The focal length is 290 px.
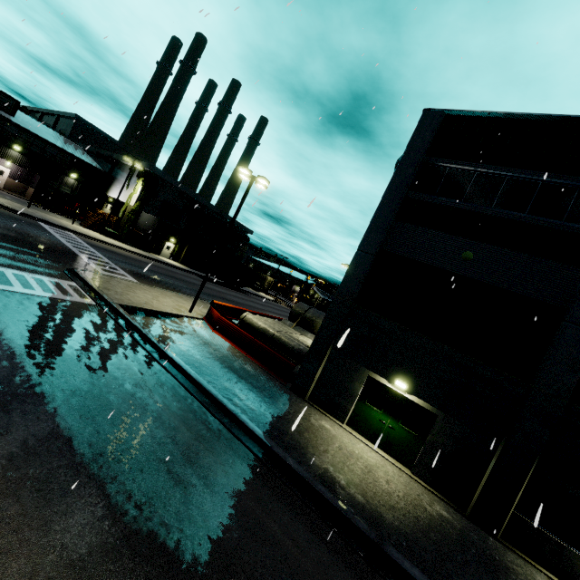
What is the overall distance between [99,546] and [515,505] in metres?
12.0

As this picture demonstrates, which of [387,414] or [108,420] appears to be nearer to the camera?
[108,420]

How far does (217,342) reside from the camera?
53.1 ft

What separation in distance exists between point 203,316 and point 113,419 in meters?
12.9

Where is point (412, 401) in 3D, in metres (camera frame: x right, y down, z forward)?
(5.05, 4.57, 11.93)

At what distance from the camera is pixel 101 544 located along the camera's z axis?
14.4 ft

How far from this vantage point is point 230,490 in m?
6.53

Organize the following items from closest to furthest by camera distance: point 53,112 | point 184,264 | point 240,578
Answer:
1. point 240,578
2. point 184,264
3. point 53,112

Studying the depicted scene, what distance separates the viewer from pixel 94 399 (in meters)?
7.36

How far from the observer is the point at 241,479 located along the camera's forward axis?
7.01 meters

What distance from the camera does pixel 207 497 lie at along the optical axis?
607 centimetres

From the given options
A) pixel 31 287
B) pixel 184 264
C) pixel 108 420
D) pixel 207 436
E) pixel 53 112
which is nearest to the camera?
pixel 108 420

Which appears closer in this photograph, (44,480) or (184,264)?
(44,480)

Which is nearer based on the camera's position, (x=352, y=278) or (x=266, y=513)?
(x=266, y=513)

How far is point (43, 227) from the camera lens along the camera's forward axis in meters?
25.2

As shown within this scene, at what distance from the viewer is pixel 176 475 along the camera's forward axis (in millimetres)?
6242

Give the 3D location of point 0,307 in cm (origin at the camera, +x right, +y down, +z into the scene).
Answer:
(-945, 58, 947)

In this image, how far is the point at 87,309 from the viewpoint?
12.6m

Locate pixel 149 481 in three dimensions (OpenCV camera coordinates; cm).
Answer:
(-281, 382, 579)

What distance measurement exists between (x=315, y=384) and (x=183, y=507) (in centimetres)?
890

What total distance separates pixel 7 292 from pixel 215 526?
11309mm

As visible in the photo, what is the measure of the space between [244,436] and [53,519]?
4.91m

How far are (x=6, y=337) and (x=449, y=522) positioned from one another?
47.4 ft
